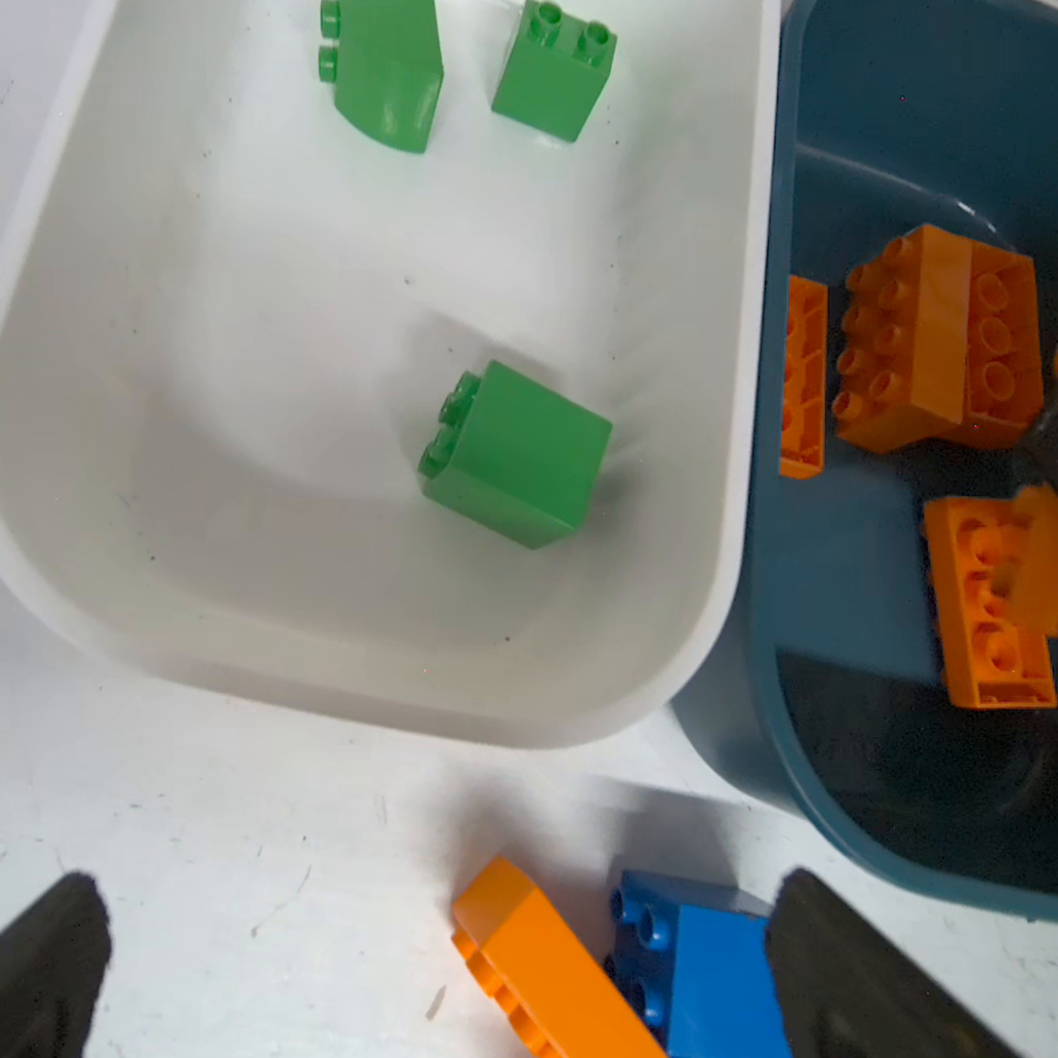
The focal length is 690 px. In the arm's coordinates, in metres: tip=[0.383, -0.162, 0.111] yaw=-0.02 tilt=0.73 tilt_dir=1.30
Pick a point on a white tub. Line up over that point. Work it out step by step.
White tub: at (50, 229)
Going straight down, the gripper lands at: (347, 796)
Gap right in the picture ≈ -0.070 m
Gap up in the picture ≈ 0.113 m
Picture right, in the arm's axes = (cos(yaw), sin(yaw)) = (cos(-0.02), sin(-0.02)) = (1.000, -0.020)
Picture up, in the arm's axes = (-sin(yaw), cos(yaw)) = (0.020, 1.000)
Move = gap right × picture right + gap up × picture up = -0.070 × (1.000, -0.020) + 0.113 × (0.020, 1.000) = (-0.068, 0.114) m
Target = tip + move = (0.383, -0.162) + (-0.068, 0.114) = (0.315, -0.048) m
Length of the move = √((-0.068)² + 0.114²) = 0.133 m
Lined up before the move (within 0.02 m)? 0.133 ≥ 0.02, so no
